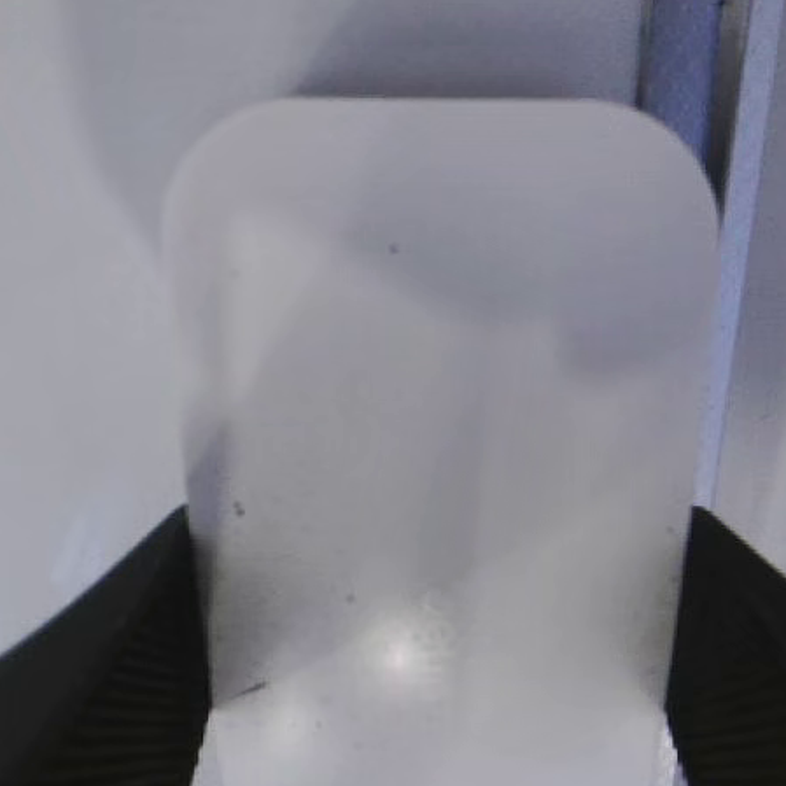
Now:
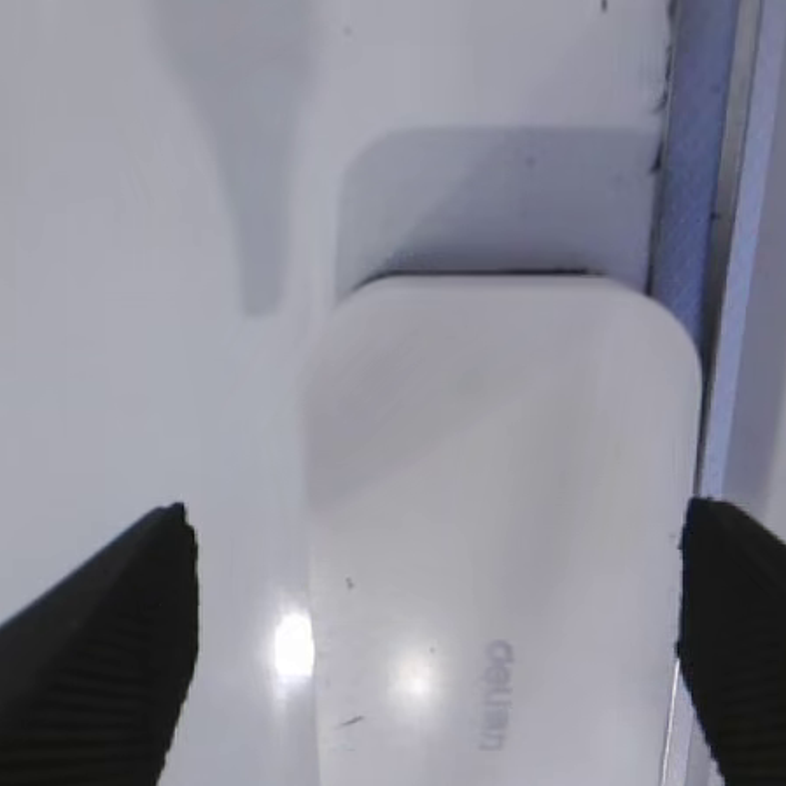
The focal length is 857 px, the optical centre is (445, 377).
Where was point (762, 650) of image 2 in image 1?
on the gripper
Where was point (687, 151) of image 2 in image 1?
out of view
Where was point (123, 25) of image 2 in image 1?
out of view
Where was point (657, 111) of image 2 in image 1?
out of view
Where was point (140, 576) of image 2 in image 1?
on the gripper
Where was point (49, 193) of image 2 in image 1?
out of view
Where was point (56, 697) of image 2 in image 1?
on the gripper
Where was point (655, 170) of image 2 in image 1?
out of view
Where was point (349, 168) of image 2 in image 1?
out of view
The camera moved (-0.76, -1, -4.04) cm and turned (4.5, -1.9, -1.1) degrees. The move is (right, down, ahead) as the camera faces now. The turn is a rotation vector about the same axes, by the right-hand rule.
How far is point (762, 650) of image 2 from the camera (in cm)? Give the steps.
Same point in image 1: it moves with the camera, so can't triangulate
Depth by eye ≈ 9.3 cm
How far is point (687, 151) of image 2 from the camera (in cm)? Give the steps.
Same point in image 1: out of view, so can't triangulate
Depth by eye ≈ 15.1 cm
